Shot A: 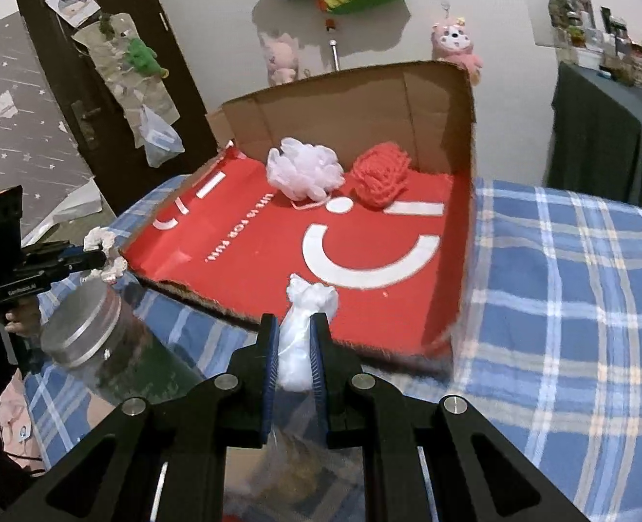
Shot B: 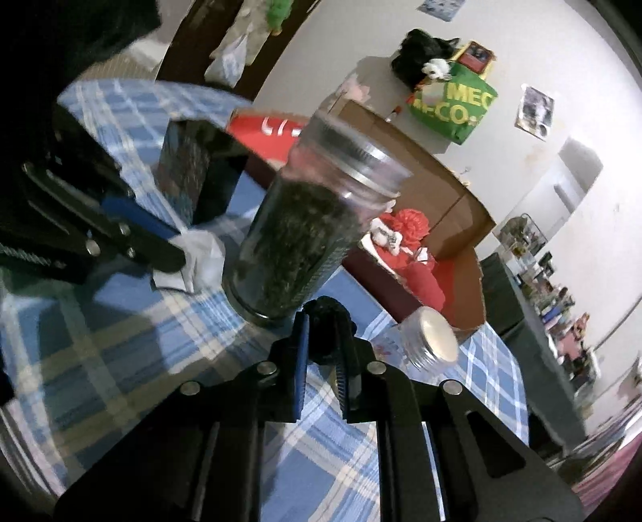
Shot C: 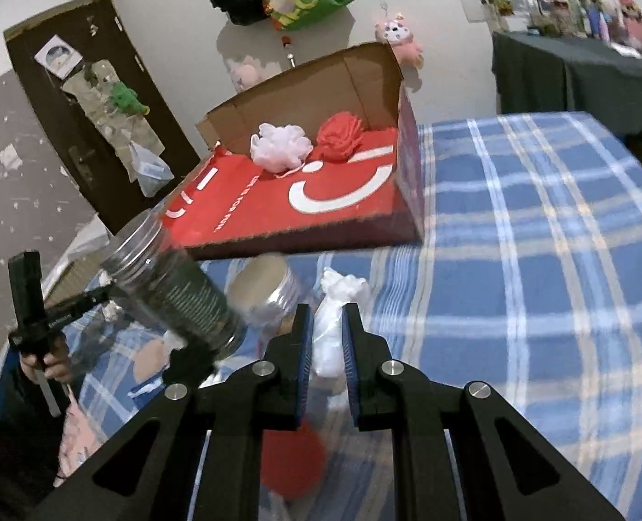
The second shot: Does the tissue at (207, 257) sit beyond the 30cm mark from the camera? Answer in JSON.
{"estimate": false}
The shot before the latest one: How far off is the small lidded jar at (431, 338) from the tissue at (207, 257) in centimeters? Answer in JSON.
{"estimate_cm": 14}
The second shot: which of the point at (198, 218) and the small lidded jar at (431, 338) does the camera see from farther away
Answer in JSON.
{"estimate": "point at (198, 218)"}
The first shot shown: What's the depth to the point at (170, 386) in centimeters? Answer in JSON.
{"estimate_cm": 15}
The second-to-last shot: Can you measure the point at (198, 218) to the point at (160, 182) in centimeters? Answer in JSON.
{"estimate_cm": 6}
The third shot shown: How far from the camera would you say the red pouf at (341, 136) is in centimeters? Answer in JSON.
{"estimate_cm": 35}
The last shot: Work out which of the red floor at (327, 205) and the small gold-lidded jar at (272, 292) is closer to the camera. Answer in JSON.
{"estimate": "small gold-lidded jar"}
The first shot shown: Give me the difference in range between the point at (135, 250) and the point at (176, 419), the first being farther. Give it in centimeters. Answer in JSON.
{"estimate_cm": 25}
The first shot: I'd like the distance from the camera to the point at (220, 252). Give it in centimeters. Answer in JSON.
{"estimate_cm": 34}
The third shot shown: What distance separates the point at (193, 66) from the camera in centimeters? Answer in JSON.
{"estimate_cm": 120}
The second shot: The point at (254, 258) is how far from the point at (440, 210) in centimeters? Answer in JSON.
{"estimate_cm": 38}
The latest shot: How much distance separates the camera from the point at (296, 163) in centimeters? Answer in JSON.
{"estimate_cm": 40}
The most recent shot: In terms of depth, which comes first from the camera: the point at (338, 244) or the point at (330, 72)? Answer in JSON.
{"estimate": "point at (338, 244)"}
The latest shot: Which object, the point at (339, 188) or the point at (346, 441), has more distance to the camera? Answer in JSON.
{"estimate": "point at (339, 188)"}
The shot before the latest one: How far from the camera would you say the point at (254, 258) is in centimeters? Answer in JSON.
{"estimate_cm": 13}
